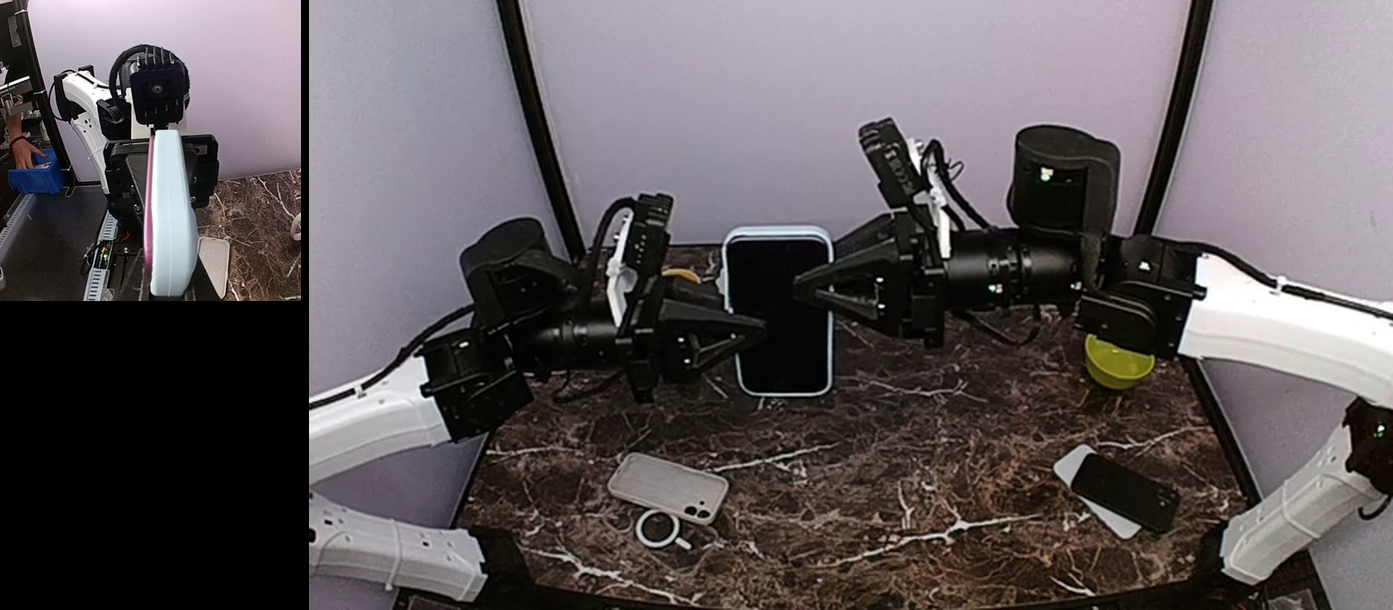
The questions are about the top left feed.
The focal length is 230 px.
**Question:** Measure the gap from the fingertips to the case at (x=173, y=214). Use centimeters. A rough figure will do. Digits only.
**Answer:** 4

